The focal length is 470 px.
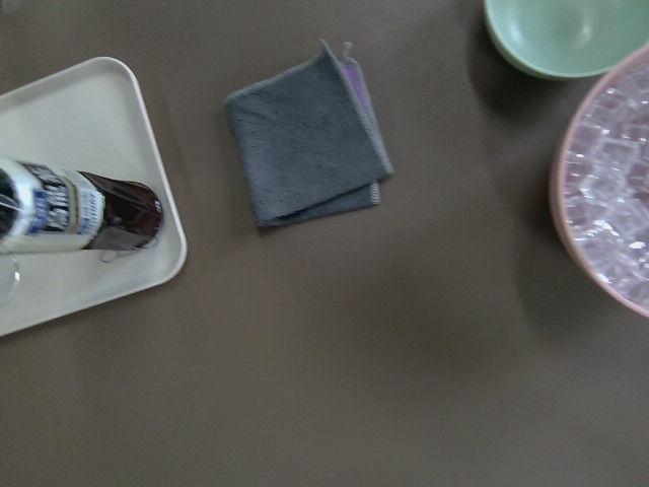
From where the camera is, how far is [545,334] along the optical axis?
402 millimetres

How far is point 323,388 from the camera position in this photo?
426 mm

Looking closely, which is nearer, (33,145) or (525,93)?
(525,93)

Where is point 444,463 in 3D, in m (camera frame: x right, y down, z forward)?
(0.105, 0.195, 0.414)

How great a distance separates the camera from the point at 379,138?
16.00 inches

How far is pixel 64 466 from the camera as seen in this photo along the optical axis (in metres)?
0.458

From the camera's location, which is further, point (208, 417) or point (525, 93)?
point (208, 417)

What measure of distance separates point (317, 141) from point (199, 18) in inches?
6.41

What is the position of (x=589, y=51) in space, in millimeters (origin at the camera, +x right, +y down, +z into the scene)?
(214, -155, 380)

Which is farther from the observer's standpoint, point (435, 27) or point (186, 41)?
point (186, 41)

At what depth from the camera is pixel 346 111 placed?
0.410 metres

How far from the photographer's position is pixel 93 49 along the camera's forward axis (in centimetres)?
44.6

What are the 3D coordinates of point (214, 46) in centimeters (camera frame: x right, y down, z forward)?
(-10.3, -18.1, 43.3)

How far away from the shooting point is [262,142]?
16.49 inches

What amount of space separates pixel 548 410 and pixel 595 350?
0.065 m

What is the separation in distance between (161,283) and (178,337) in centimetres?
5.3

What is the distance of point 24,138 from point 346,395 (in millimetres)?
394

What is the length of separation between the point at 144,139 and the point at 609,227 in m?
0.400

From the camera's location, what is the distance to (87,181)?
341 mm

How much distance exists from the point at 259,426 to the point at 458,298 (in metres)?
0.217

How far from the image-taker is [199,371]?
440mm
